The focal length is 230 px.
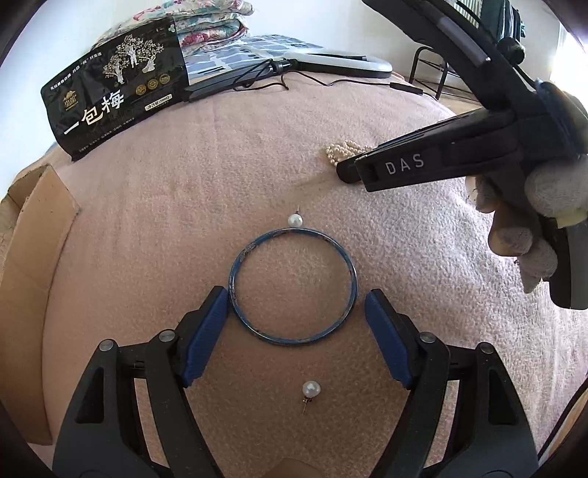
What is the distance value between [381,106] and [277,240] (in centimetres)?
26.0

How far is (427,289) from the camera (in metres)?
0.119

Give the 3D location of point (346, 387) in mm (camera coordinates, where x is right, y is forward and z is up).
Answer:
(25, 90, -76)

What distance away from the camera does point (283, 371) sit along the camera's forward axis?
0.311 ft

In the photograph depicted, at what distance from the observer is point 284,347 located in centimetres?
10.2

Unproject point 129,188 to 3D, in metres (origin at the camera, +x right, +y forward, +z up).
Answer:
(-0.155, 0.169, 0.041)

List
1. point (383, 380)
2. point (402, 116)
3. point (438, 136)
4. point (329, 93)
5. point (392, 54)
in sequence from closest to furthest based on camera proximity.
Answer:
point (438, 136) < point (383, 380) < point (402, 116) < point (329, 93) < point (392, 54)

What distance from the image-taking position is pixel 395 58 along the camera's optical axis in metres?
1.392

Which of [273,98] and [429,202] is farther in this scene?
[273,98]

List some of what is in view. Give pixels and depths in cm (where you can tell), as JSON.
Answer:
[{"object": "cardboard box", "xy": [32, 265]}, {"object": "blue bangle", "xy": [292, 285]}, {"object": "pink blanket", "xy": [183, 206], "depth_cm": 15.4}]

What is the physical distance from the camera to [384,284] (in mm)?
121

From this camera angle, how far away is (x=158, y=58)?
216 millimetres

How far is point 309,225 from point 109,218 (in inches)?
6.73

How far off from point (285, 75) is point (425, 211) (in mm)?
342

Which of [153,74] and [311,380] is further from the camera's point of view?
[153,74]

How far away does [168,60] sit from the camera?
22.8 centimetres

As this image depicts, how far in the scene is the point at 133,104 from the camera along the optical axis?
23.5 cm

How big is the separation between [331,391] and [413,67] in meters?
2.119
